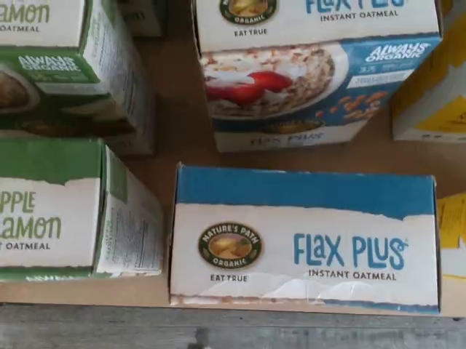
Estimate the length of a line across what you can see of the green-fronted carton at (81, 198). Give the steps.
Real span ~ 6.5 cm
Endpoints: (81, 139), (81, 277)
Apparent span = 277 - 139 = 138 px
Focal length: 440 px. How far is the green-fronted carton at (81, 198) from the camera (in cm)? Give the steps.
Distance = focal length * real span / apparent span = 440 * 6.5 / 138 = 20.7 cm
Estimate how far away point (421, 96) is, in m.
0.358
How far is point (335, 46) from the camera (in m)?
0.223
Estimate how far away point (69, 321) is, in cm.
46.7
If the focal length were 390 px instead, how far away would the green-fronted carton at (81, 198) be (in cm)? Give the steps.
Distance = focal length * real span / apparent span = 390 * 6.5 / 138 = 18.4 cm
